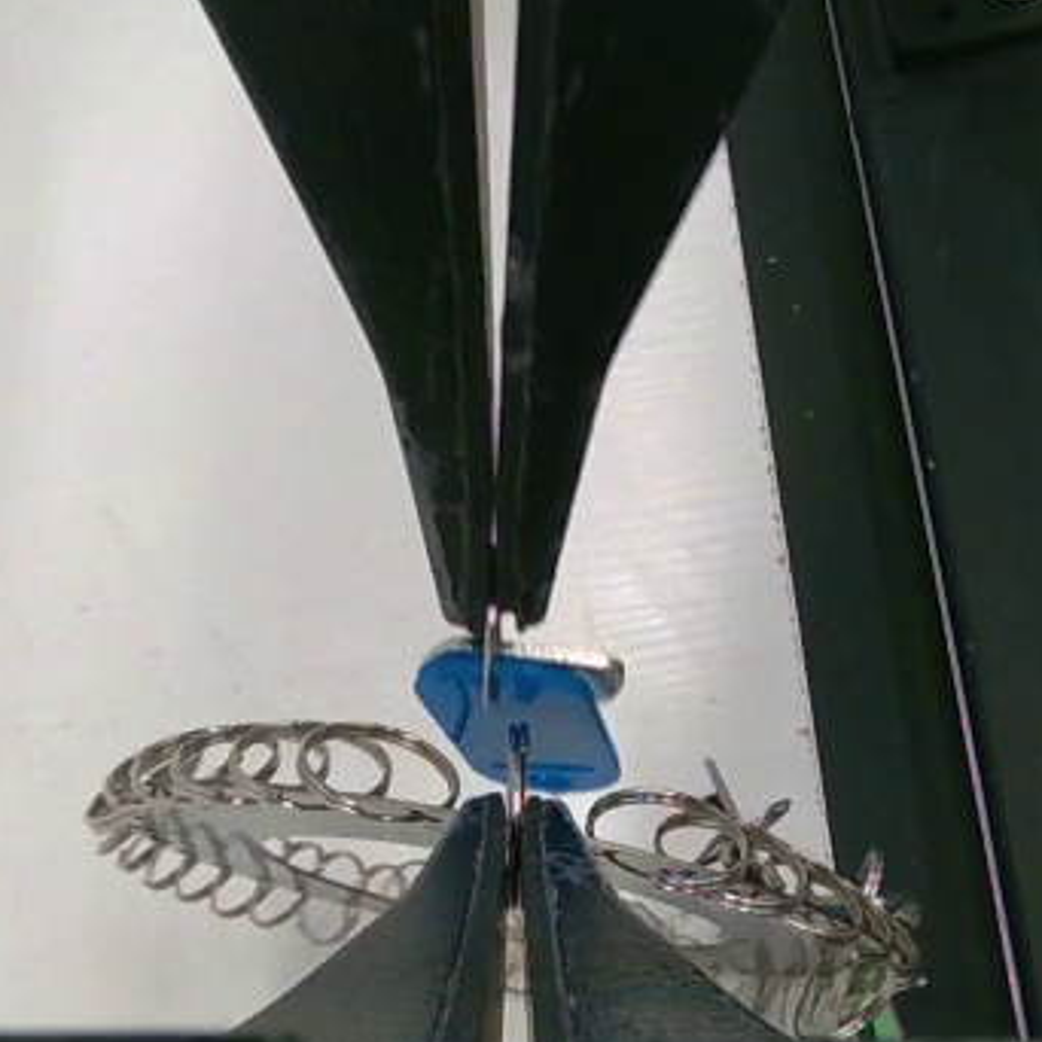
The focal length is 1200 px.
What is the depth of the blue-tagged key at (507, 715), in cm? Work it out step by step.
Actual span ≈ 2.5 cm
Endpoints: (424, 704), (608, 730)
Span in pixels = √((608 − 424)² + (730 − 704)²) = 186 px
Depth = focal length × actual span ÷ span in pixels = 1200 × 2.5 ÷ 186 = 16.1 cm
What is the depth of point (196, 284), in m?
0.358
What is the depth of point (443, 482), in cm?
11.2
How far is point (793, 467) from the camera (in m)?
0.310
